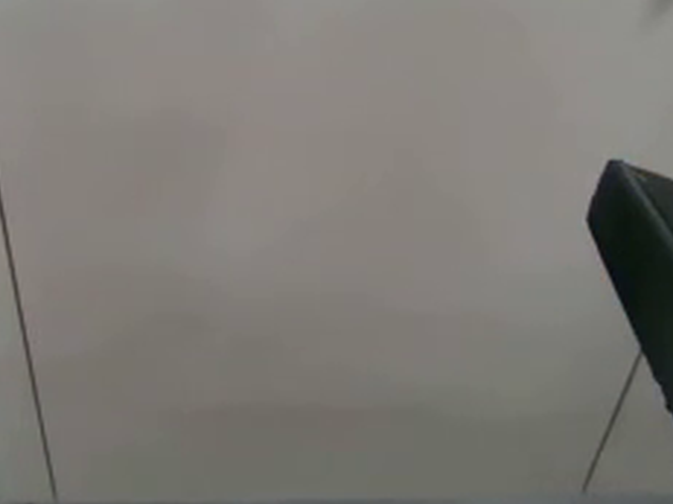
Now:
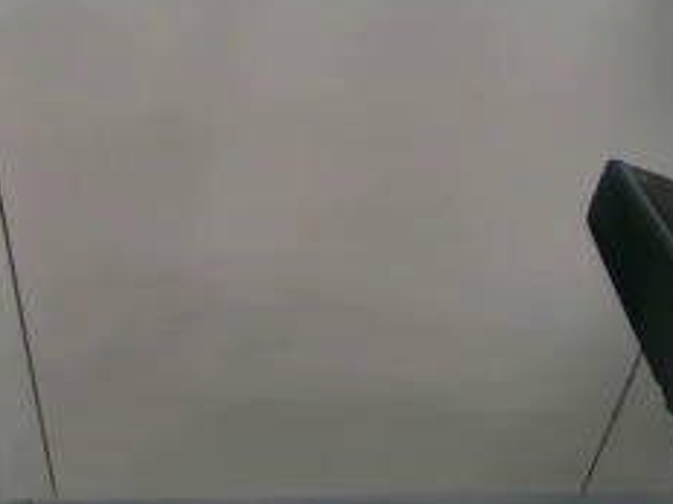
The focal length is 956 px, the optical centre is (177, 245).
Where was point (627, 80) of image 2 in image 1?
[625, 81]
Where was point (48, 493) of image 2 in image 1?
[48, 496]
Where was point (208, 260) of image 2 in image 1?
[207, 262]
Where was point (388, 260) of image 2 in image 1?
[387, 262]
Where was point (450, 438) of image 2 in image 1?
[449, 440]
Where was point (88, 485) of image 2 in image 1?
[88, 487]
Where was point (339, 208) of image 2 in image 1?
[338, 210]
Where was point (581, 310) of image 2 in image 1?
[580, 312]
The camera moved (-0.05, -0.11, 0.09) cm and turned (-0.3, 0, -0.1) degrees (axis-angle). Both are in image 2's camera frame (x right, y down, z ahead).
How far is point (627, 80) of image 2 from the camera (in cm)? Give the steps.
Same point in image 1: (625, 81)
Lens distortion: small
With the camera's turn undone = (625, 81) rotated by (0.3, 0, 0.1) degrees = (626, 77)
Disparity in y = 77 - 80 = -3 px, too small to triangulate
Depth ~ 45.8 cm
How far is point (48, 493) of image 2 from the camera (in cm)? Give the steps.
Same point in image 1: (48, 496)
Lens distortion: small
With the camera's turn undone = (48, 496) rotated by (0.3, 0, 0.1) degrees = (48, 490)
Disparity in y = 490 - 493 = -3 px, too small to triangulate
Depth ~ 66.6 cm
